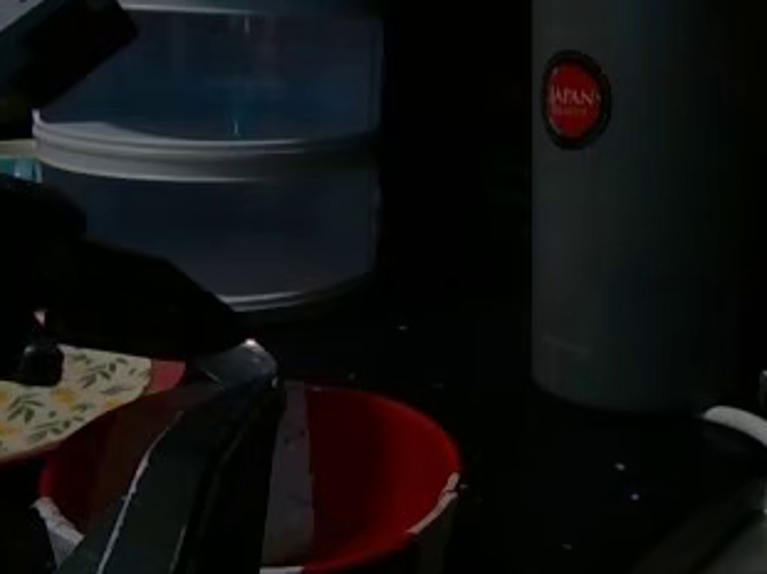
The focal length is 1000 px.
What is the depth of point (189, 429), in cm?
9.2
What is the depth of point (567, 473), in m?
0.457
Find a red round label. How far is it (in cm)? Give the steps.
Location: (572, 85)
Edge pixels: (575, 55), (575, 144)
Size in the image = 144 - 55 = 89 px
Real size ≈ 4.2 cm
Distance from the camera = focal length * real size / size in the image = 1000 * 4.2 / 89 = 47.2 cm
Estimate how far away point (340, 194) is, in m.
0.644
